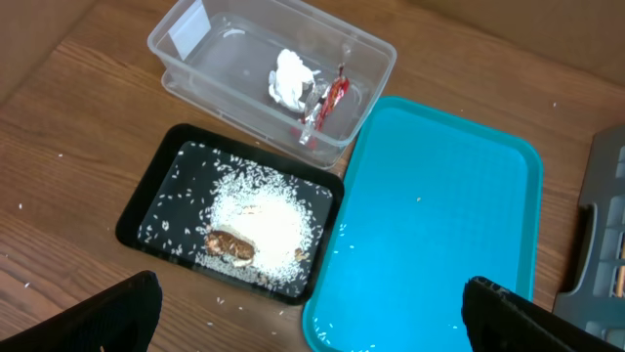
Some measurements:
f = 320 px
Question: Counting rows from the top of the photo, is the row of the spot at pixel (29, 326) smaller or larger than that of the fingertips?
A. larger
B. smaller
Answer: A. larger

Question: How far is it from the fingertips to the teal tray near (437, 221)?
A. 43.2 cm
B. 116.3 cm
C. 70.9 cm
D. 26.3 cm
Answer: A. 43.2 cm

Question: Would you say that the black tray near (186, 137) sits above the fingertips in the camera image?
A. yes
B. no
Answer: A. yes

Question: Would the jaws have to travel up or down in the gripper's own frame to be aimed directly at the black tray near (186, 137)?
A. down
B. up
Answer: A. down

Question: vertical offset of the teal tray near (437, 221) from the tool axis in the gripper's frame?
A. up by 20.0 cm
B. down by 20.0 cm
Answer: B. down by 20.0 cm

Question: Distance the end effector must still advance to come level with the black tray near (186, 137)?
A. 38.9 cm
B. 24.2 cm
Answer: A. 38.9 cm

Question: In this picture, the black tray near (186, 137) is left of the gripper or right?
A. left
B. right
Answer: A. left

